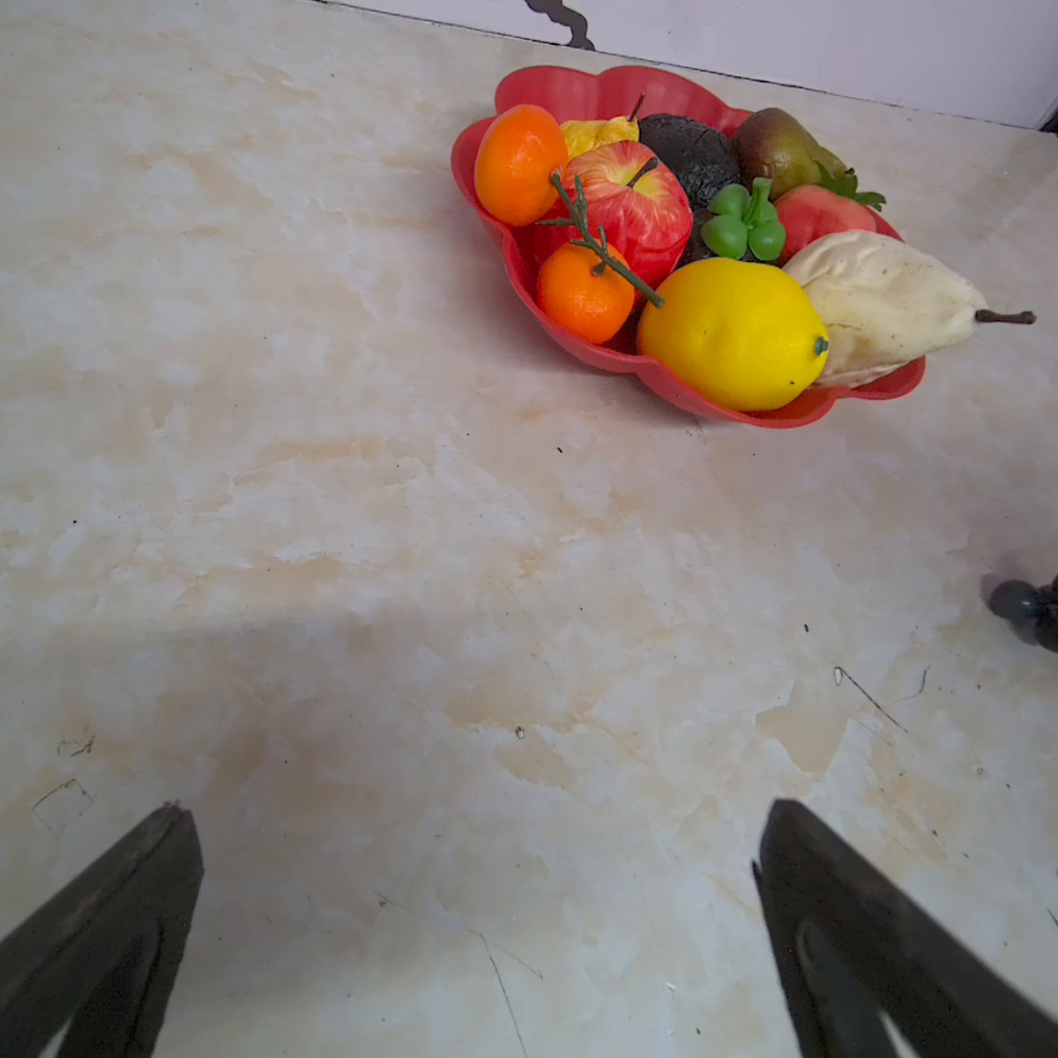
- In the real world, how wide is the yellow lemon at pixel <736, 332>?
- The yellow lemon at pixel <736, 332>: about 7.2 cm.
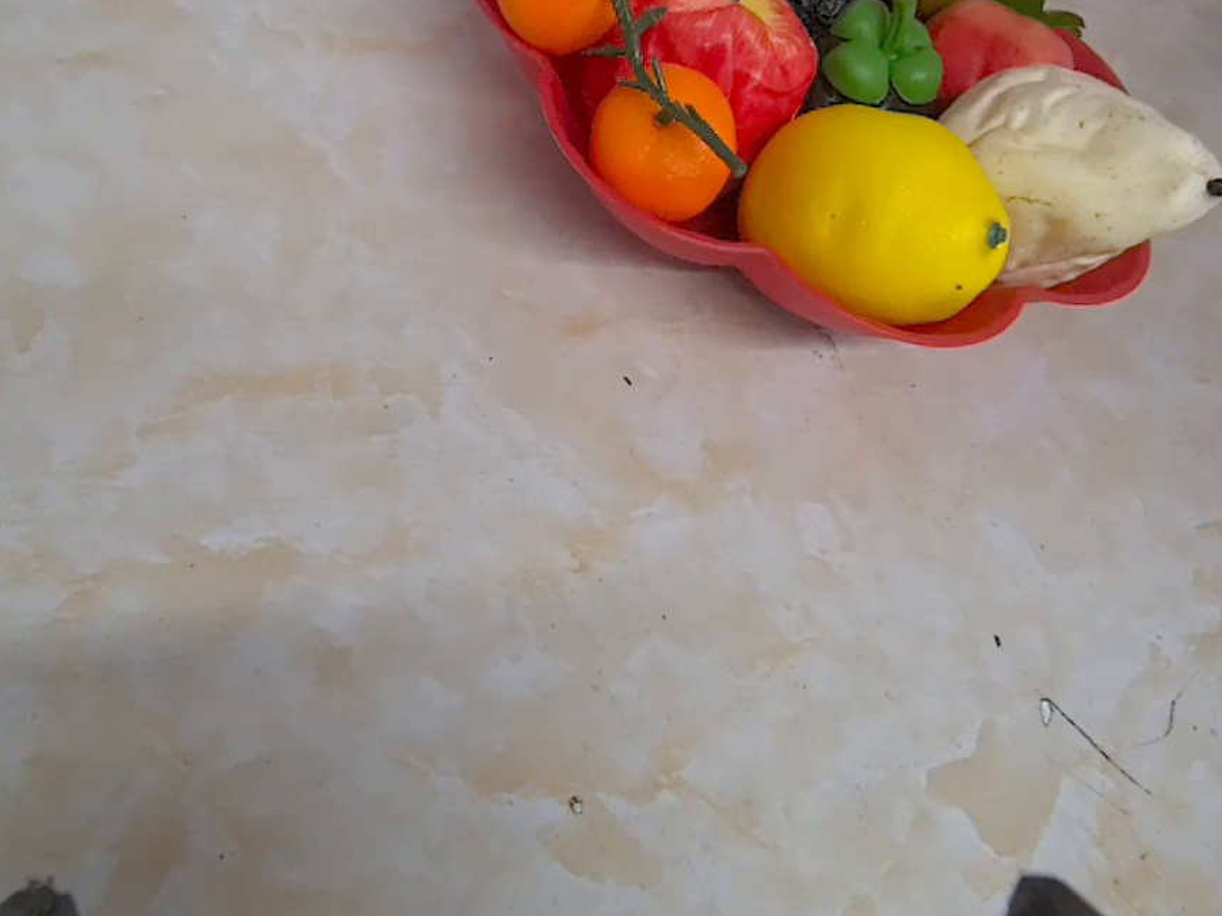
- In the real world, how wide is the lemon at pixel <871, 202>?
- The lemon at pixel <871, 202>: about 7.2 cm.
